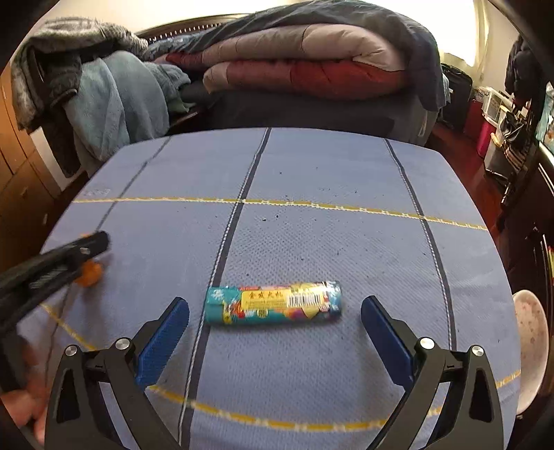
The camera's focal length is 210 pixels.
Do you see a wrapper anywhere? yes
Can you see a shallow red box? no
